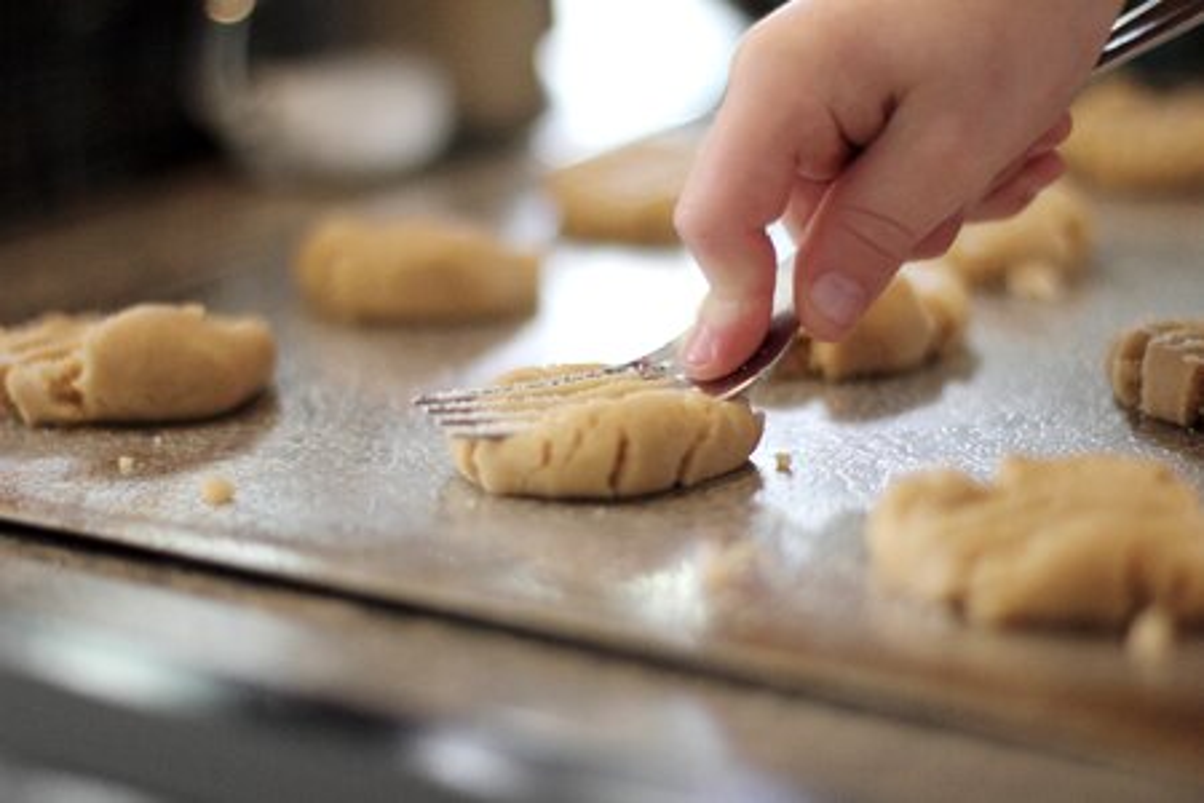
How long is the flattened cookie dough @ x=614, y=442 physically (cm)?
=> 5.4 centimeters
